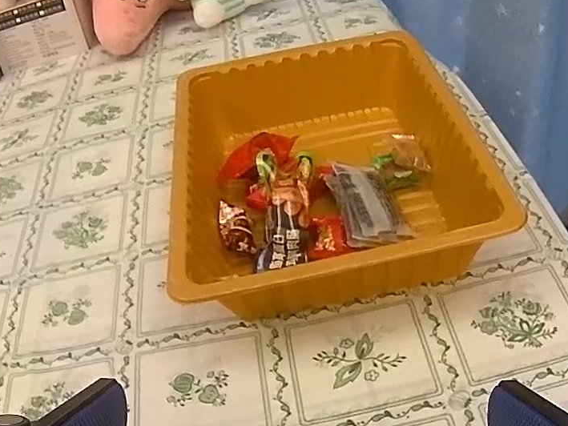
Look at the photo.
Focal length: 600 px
Query: Which way across the photo must the orange basket at x=338, y=95 be dragged so that it reaches the red snack packet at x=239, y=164? Answer right or left.
Result: left
Query: In terms of width, is the orange basket at x=338, y=95 smaller than 10 cm? Return a boolean.
Result: false
Query: Quick one: in the image, is the orange basket at x=338, y=95 down or up from the red snack packet?
Result: up
